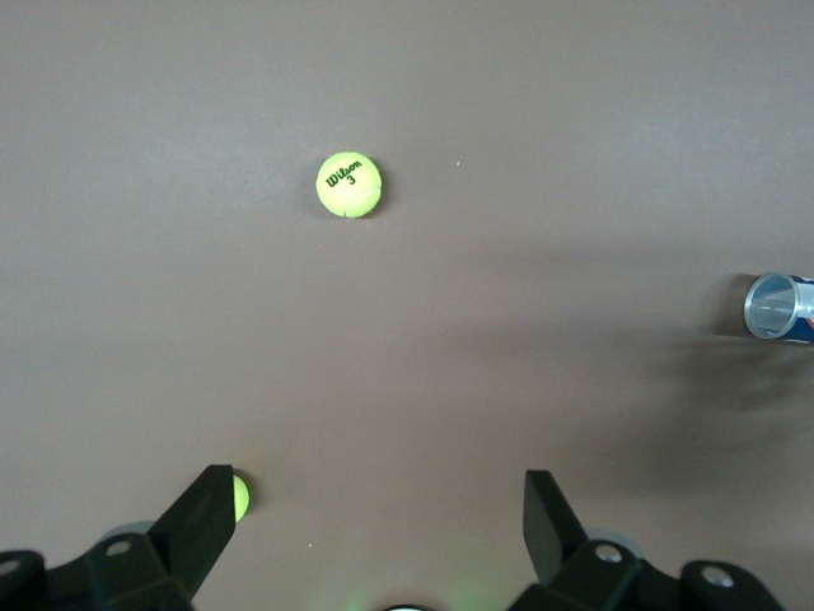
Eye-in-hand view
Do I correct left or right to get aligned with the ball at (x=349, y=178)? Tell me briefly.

Looks like left.

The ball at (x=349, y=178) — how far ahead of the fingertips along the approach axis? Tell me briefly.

35.0 cm more.

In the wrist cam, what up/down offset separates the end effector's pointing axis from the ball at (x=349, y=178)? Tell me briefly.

Just 16.6 cm up.

